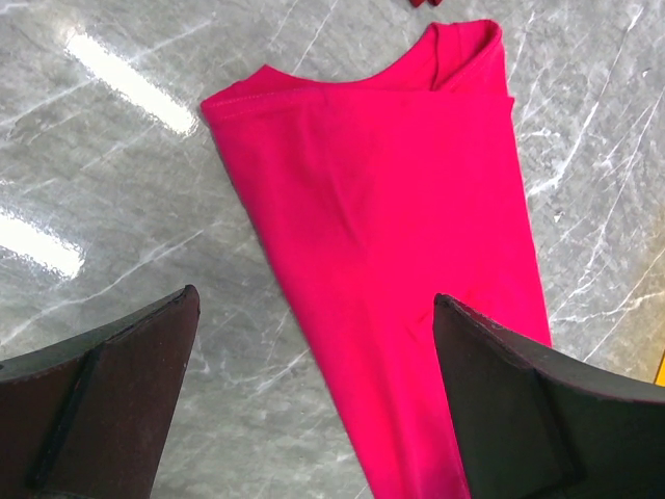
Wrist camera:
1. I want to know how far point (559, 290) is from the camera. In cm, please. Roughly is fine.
46 cm.
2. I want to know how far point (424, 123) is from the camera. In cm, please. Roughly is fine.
33 cm.
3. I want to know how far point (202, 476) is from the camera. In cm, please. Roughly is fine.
31 cm.
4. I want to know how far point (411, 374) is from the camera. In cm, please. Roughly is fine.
38 cm.
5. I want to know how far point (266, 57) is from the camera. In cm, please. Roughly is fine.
27 cm.
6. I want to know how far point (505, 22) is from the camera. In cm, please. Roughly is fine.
35 cm.
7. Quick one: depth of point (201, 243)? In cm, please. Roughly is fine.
27 cm.
